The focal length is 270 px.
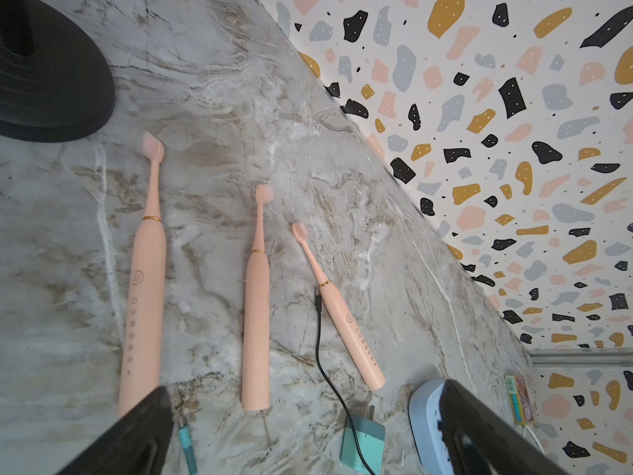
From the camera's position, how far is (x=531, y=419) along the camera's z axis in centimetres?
60.9

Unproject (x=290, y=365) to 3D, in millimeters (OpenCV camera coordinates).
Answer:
(-28, 126, 274)

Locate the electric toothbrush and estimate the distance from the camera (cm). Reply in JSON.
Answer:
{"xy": [345, 329], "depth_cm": 31.4}

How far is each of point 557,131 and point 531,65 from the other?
0.355 ft

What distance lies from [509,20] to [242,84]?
35.8 centimetres

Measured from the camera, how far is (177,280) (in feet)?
0.743

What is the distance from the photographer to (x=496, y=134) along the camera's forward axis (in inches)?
18.32

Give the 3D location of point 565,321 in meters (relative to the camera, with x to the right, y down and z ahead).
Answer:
(0.603, 0.192, 0.677)

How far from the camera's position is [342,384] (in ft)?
1.017

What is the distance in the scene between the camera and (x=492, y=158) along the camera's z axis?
1.620ft

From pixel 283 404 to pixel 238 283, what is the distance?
0.120 metres

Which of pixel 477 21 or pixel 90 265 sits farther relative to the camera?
pixel 477 21

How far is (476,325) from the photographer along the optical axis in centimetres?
58.4

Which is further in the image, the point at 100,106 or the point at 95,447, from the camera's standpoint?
the point at 100,106

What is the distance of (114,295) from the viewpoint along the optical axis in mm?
195

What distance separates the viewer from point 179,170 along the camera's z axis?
0.257 meters

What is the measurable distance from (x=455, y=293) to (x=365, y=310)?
0.947ft
